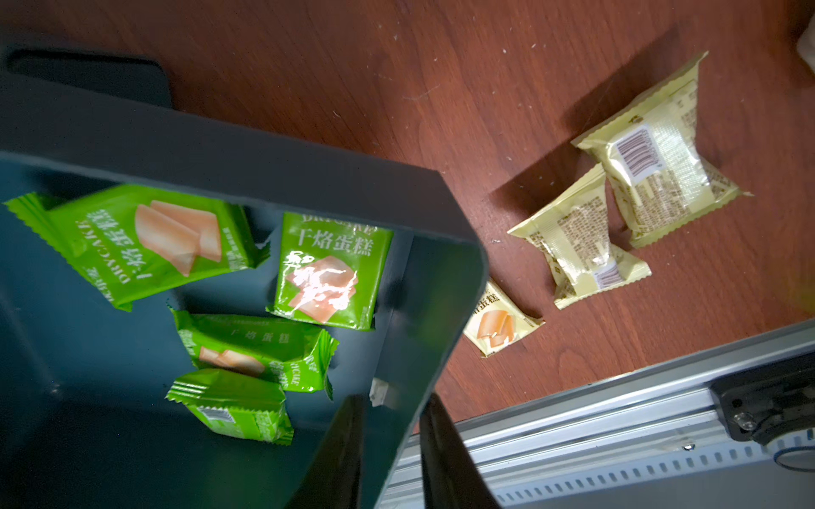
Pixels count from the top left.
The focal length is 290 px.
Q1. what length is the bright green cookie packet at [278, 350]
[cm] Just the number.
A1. 7.6

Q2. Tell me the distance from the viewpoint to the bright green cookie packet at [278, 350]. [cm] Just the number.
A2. 14.5

